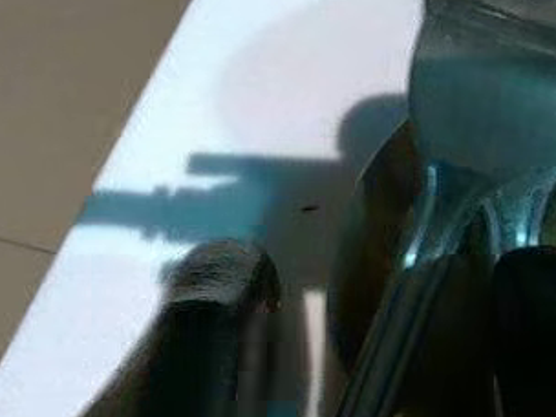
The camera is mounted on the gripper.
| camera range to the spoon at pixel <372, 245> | 11.2 centimeters. |
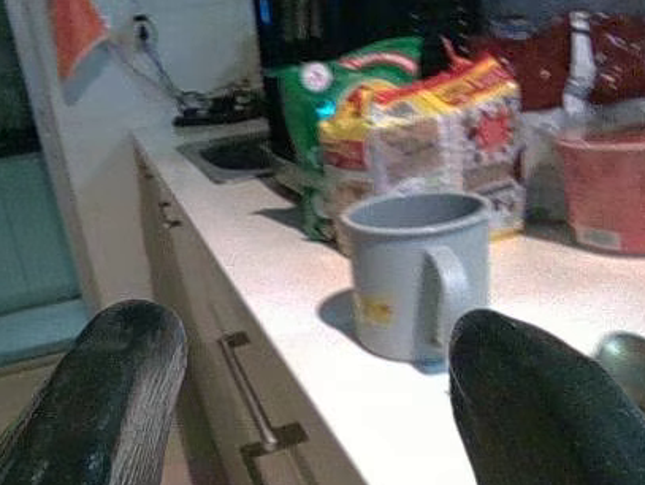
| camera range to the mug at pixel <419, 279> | 34.5 centimeters. |
